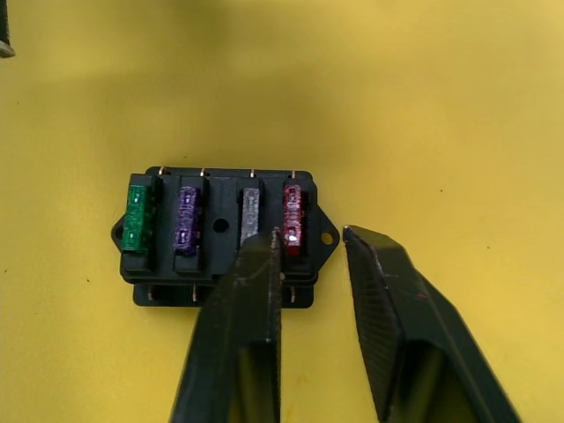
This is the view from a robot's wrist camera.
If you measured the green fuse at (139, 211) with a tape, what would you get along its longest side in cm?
Best guess, 2.1 cm.
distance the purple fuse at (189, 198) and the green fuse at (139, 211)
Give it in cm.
Best guess: 1.6 cm.
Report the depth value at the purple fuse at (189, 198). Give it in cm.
11.0 cm, roughly.
